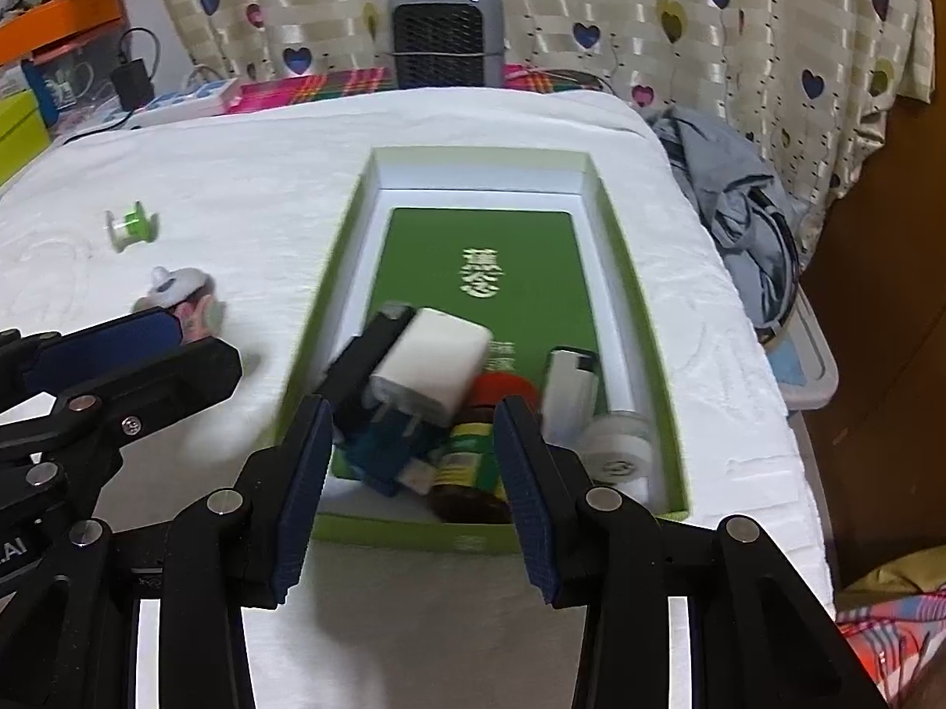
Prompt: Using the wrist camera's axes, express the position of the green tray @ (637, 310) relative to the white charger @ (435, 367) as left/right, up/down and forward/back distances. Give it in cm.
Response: Right: 9.3 cm; up: 1.9 cm; forward: 2.1 cm

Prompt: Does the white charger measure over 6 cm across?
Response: No

